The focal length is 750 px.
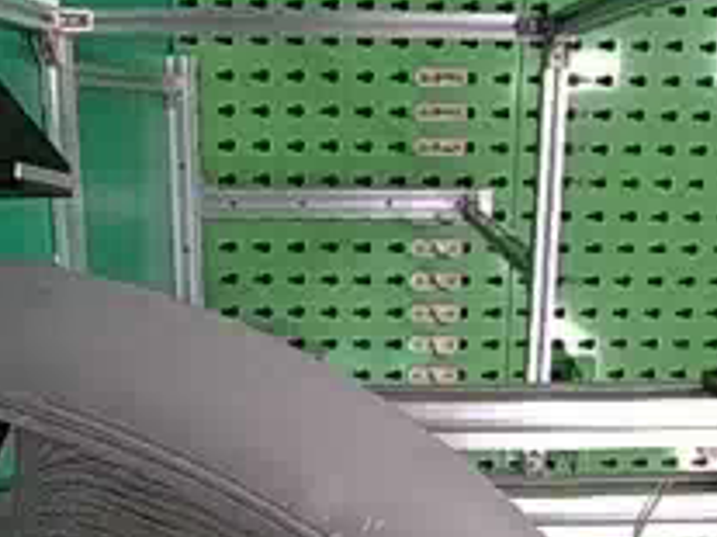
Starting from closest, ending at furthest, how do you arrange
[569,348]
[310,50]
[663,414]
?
1. [663,414]
2. [310,50]
3. [569,348]

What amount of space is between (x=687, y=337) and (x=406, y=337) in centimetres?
44.0

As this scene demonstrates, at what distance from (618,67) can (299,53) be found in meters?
0.462

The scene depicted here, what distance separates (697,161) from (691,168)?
0.014 m

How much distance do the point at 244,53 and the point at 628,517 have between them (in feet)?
2.982

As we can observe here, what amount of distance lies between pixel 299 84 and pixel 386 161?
0.546 ft

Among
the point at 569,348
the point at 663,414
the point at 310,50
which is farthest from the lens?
the point at 569,348

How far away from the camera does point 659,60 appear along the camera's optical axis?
3.524ft

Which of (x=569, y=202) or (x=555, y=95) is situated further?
(x=569, y=202)

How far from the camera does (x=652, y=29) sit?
1066 mm

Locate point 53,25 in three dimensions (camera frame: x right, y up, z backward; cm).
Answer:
(-24.6, 19.6, -60.1)

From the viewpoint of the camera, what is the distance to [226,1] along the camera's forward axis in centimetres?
105.8

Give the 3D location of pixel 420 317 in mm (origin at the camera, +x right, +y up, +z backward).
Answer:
(96, -74, -1148)

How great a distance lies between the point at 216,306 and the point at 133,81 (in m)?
0.378

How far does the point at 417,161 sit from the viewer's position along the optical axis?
1099mm

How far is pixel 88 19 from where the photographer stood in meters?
0.618

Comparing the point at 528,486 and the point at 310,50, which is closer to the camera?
the point at 528,486

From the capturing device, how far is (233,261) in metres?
1.126

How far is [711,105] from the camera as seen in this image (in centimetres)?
108.9

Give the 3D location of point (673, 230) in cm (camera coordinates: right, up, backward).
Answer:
(47.9, 5.8, -112.5)

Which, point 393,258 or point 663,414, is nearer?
point 663,414

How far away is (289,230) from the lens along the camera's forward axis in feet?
3.666

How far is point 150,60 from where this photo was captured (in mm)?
973
